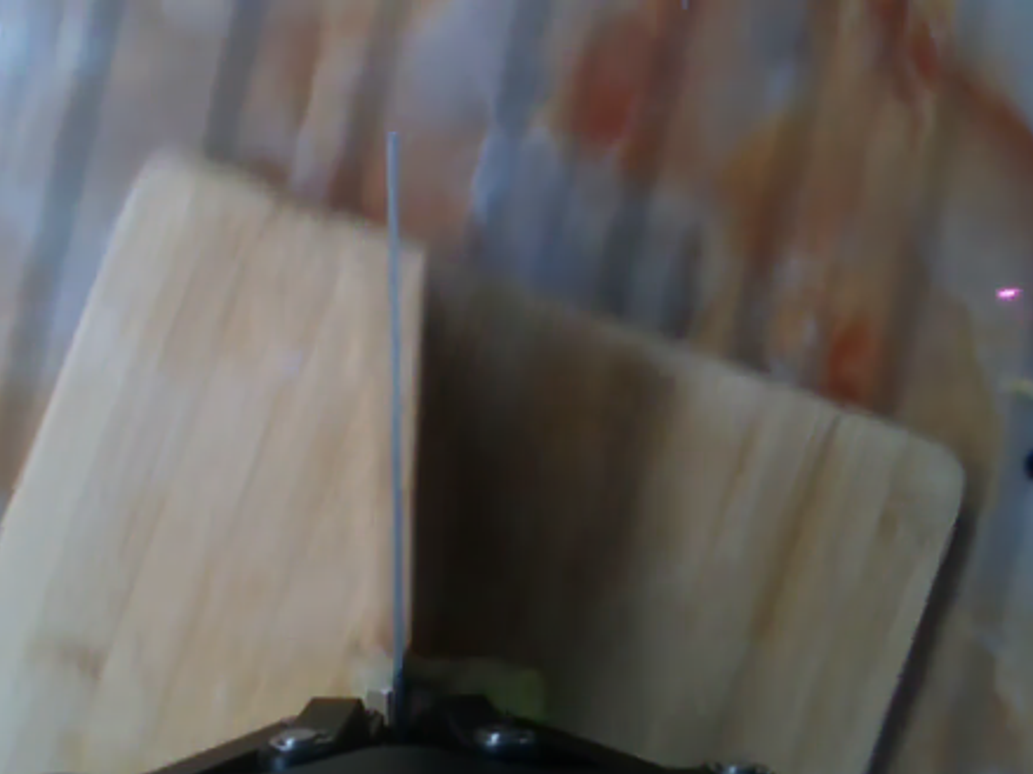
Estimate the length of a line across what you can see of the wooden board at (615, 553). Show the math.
Physical span ≈ 13.5 cm
Endpoints: (420, 484), (903, 657)
Span in pixels = √((903 - 420)² + (657 - 484)²) = 513 px
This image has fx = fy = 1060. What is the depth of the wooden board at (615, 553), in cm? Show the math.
Depth = focal length × physical span / span in pixels = 1060 × 13.5 / 513 = 27.9 cm
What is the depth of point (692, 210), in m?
0.302
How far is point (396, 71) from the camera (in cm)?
30.4
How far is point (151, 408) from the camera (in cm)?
28.4
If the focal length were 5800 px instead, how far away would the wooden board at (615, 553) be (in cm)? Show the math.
Depth = focal length × physical span / span in pixels = 5800 × 13.5 / 513 = 152.6 cm
